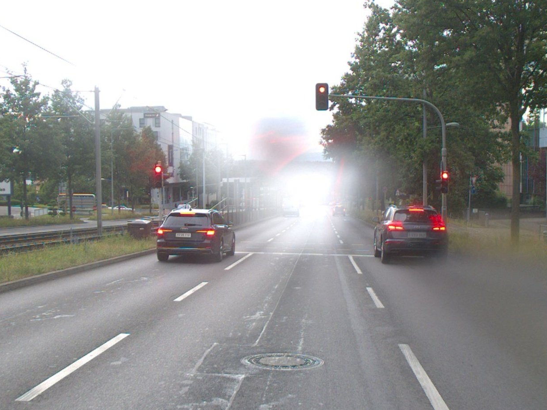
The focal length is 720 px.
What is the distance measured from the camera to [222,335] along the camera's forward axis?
866 cm

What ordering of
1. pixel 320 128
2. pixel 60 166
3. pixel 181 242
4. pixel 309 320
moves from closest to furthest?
pixel 309 320 → pixel 181 242 → pixel 320 128 → pixel 60 166

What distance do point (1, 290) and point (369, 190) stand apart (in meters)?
57.4

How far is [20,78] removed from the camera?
56.6 m

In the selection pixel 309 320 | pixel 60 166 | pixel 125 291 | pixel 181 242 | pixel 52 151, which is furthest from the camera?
pixel 60 166

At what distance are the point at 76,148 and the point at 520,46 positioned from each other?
195ft

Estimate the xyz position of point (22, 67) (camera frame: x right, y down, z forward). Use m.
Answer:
(-22.11, -11.60, 63.10)

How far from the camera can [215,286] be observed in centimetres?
1369

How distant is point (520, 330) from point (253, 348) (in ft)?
12.1

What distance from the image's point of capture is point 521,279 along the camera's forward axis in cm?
1537

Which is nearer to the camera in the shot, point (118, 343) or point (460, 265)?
point (118, 343)

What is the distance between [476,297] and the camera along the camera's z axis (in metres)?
12.9

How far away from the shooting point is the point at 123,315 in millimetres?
9988

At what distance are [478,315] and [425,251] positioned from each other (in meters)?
9.53

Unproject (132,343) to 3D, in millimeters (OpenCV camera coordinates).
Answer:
(-1544, 1455, 7847)

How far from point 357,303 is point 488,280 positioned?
18.9 feet

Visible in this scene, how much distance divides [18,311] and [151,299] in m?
2.19

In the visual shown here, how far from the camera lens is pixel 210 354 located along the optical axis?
295 inches

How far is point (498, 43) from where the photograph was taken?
68.7 ft

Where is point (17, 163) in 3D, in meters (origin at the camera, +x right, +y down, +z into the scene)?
(-22.04, -3.42, 61.57)

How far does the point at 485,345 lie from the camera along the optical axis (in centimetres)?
837

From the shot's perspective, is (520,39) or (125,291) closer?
(125,291)

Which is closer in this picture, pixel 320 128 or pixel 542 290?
pixel 542 290
